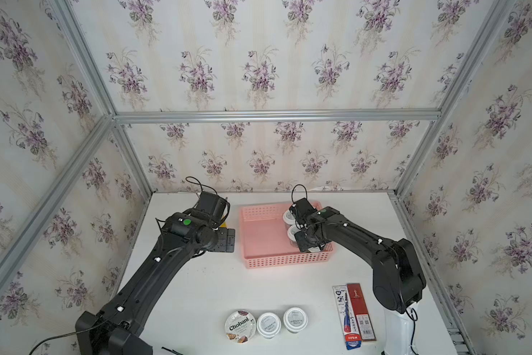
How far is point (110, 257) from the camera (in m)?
0.966
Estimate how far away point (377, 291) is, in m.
0.564
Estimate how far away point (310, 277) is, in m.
0.970
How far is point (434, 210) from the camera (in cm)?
104.9
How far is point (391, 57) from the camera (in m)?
0.851
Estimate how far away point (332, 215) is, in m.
0.690
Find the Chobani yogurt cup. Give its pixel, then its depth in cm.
(240, 326), 79.7 cm
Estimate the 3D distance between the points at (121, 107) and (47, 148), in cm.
32.8
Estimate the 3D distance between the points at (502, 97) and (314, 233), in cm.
66.9
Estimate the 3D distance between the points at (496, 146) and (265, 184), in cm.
82.8
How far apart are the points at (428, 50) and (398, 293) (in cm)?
78.7
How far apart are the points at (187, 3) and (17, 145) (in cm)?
57.6
